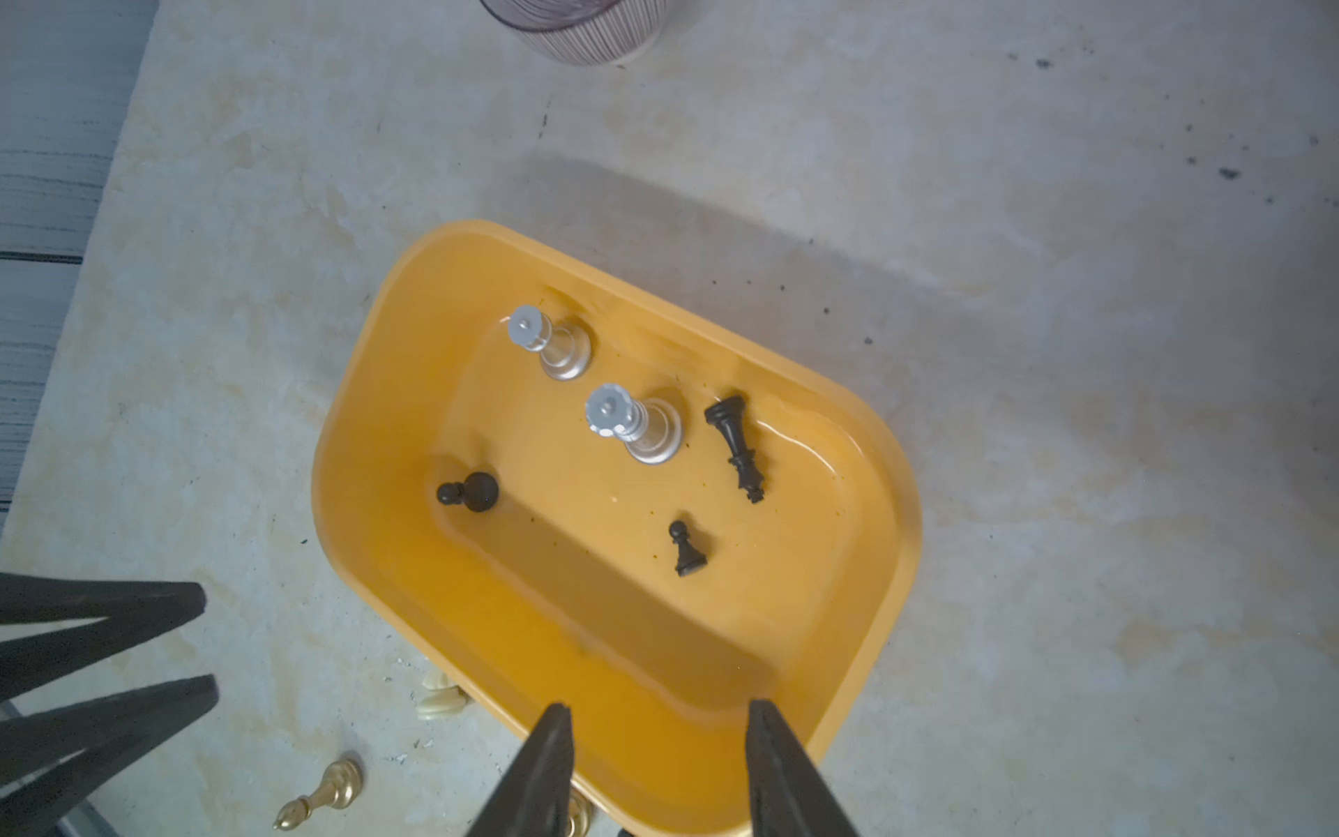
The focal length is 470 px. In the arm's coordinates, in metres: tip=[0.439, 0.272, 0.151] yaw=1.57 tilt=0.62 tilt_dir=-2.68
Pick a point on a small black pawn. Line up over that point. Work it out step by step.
Small black pawn: at (476, 492)
Where the gripper would land: (750, 579)
Gap right in the image ≈ -0.145 m
Gap up in the image ≈ 0.036 m
Image right, in the arm's axes = (cos(yaw), sin(yaw)) = (cos(1.57), sin(1.57)) = (0.001, 1.000)
Image up, in the arm's axes = (-sin(yaw), cos(yaw)) = (-1.000, 0.001)
Move = gap right · image right + gap up · image up = -0.145 · (0.001, 1.000) + 0.036 · (-1.000, 0.001) = (-0.036, -0.145) m
Target = tip + move = (0.439, 0.272) + (-0.036, -0.145) = (0.403, 0.127) m
Distance to move = √((-0.036)² + (-0.145)²) = 0.149 m
Lined up before moving (within 0.02 m)? 0.149 ≥ 0.02, so no
